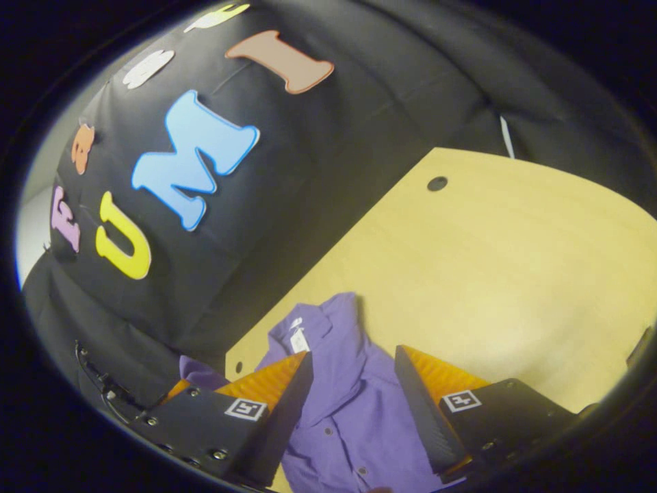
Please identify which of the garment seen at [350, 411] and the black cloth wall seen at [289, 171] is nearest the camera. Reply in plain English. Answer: The garment is nearer.
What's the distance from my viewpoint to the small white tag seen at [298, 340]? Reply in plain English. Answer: Its depth is about 45.5cm.
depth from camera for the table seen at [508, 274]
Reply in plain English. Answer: 23.8cm, roughly.
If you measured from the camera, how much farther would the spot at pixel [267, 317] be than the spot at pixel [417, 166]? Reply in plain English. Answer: Approximately 10.2cm.
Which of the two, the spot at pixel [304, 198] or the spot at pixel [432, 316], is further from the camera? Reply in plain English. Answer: The spot at pixel [304, 198] is the farther one.
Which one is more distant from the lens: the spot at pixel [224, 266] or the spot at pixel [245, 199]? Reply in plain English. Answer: Farther: the spot at pixel [224, 266]
